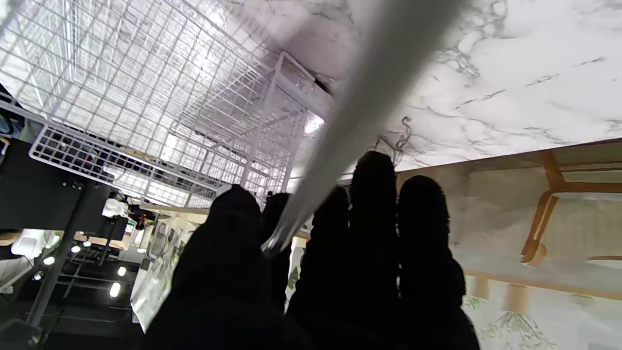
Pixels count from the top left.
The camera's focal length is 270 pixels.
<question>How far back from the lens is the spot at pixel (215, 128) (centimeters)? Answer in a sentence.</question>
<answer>The spot at pixel (215, 128) is at a depth of 50.8 centimeters.</answer>
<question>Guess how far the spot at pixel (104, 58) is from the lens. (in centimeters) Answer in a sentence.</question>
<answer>Along the camera's viewing axis, the spot at pixel (104, 58) is 36.2 centimeters out.</answer>
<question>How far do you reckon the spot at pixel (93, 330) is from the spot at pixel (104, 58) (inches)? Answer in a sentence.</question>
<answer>The spot at pixel (93, 330) and the spot at pixel (104, 58) are 262.1 inches apart.</answer>
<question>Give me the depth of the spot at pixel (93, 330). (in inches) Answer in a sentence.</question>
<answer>Seen from the camera, the spot at pixel (93, 330) lies at a depth of 196.9 inches.</answer>
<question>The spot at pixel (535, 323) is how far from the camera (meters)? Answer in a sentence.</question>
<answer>The estimated depth of the spot at pixel (535, 323) from the camera is 0.432 meters.</answer>
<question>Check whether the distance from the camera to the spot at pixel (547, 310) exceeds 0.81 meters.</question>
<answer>No</answer>
